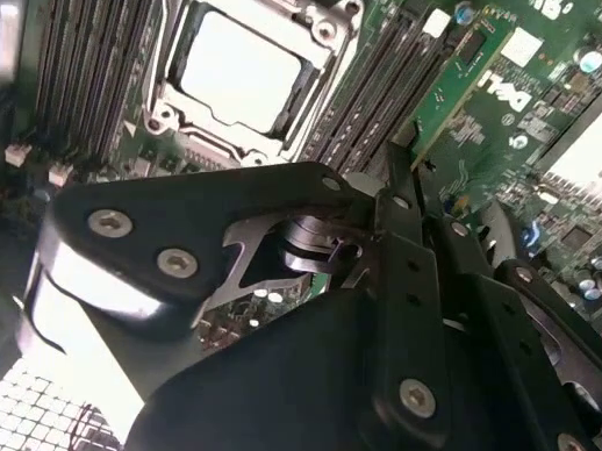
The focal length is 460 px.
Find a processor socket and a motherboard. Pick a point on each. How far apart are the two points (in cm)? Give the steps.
Processor socket: pixel (250, 63), depth ≈ 19.2 cm
Motherboard: pixel (552, 65), depth ≈ 19.1 cm
Offset in the image plane ≈ 12.6 cm
Depth offset = 19.2 - 19.1 = 0.1 cm
Straight-line distance = √(offset in the image plane² + depth offset²) = √(12.6² + 0.1²) = 12.6 cm
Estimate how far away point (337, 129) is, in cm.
21.0
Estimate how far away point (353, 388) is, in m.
0.070
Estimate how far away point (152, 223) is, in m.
0.079
